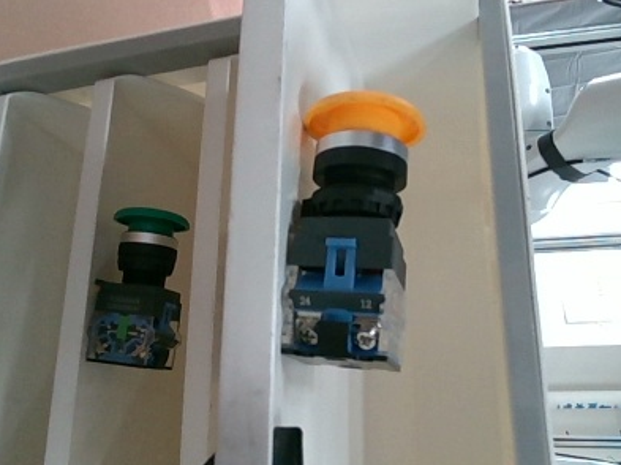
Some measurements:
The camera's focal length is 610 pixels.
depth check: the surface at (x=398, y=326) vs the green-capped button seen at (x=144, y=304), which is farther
The green-capped button seen at (x=144, y=304)
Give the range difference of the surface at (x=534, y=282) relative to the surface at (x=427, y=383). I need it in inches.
-1.5 inches
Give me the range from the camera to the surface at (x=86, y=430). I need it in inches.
11.1 inches
